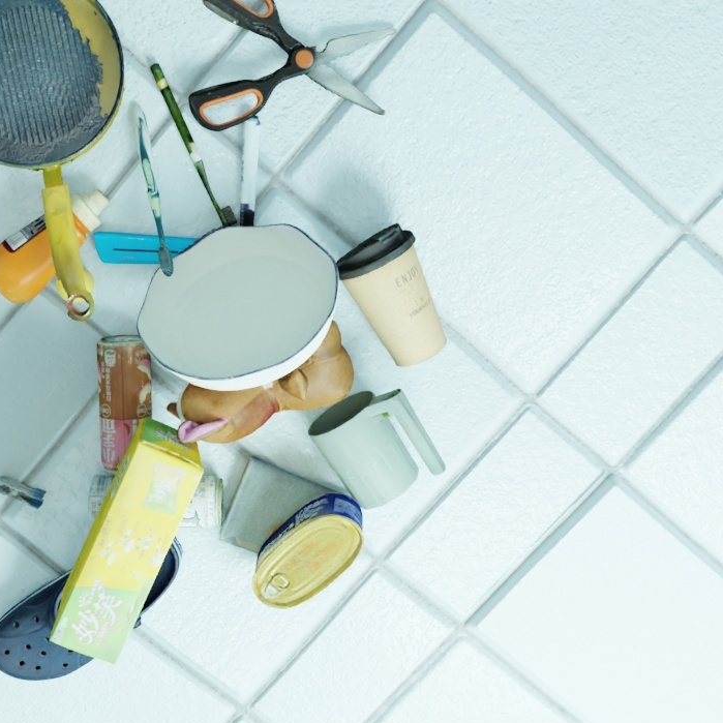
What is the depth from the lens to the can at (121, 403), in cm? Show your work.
Opposite edges: (112, 336), (116, 470)
Physical span across the view ≈ 14.6 cm
Span in the image = sqrt((116 - 112)^2 + (470 - 336)^2) = 134 px
Focal length ≈ 950 px
Depth = focal length * physical span / span in the image = 950 * 14.6 / 134 = 103.5 cm
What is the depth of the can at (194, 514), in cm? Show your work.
Opposite edges: (88, 500), (222, 502)
Physical span across the view ≈ 14.9 cm
Span in the image = sqrt((222 - 88)^2 + (502 - 500)^2) = 134 px
Depth = focal length * physical span / span in the image = 950 * 14.9 / 134 = 105.6 cm
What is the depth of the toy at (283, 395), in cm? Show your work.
Opposite edges: (178, 429), (349, 357)
Physical span across the view ≈ 19.3 cm
Span in the image = sqrt((349 - 178)^2 + (429 - 357)^2) = 186 px
Depth = focal length * physical span / span in the image = 950 * 19.3 / 186 = 98.6 cm
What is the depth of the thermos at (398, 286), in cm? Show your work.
Opposite edges: (365, 240), (438, 352)
Physical span across the view ≈ 14.1 cm
Span in the image = sqrt((438 - 365)^2 + (352 - 240)^2) = 134 px
Depth = focal length * physical span / span in the image = 950 * 14.1 / 134 = 100.0 cm
